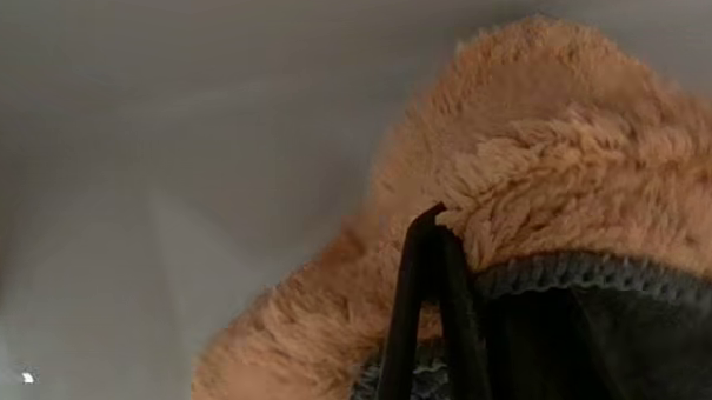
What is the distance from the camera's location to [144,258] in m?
0.212

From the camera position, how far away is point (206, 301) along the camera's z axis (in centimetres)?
20.5

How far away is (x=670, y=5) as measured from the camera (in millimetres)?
207

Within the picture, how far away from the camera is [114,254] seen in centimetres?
21.3

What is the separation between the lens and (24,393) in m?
0.206

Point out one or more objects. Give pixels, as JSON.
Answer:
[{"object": "towel", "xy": [605, 145]}]

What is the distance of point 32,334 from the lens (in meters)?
0.209
